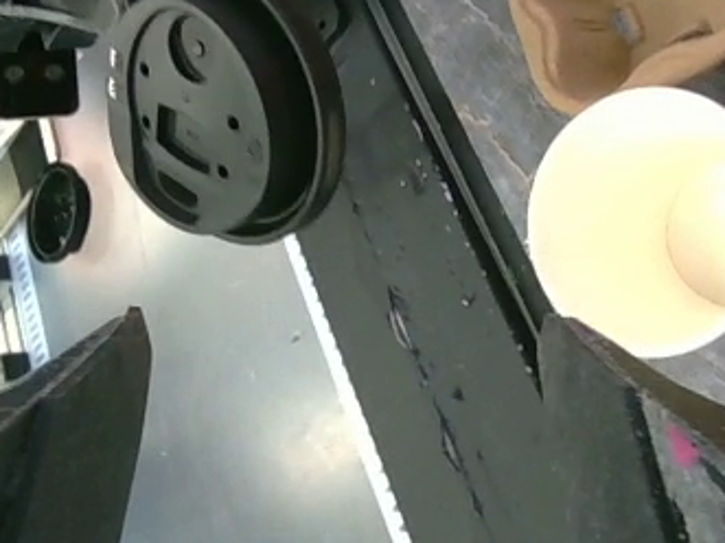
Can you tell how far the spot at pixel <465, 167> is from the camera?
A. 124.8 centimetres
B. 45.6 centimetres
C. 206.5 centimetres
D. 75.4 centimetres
B
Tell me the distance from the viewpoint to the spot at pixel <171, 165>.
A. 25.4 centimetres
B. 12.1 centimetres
A
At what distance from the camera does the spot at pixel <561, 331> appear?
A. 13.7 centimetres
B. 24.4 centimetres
A
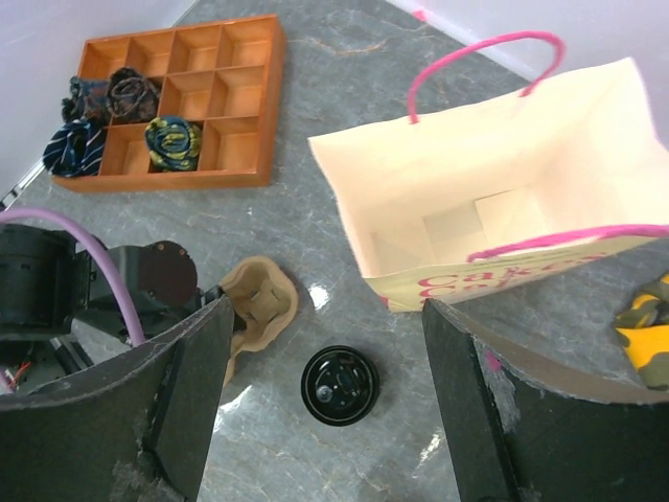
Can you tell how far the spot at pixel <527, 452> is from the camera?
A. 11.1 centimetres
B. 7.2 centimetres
B
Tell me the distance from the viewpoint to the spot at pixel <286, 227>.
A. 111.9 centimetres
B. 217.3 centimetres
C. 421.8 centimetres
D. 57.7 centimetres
D
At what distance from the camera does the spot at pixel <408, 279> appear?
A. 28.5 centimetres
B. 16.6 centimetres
A
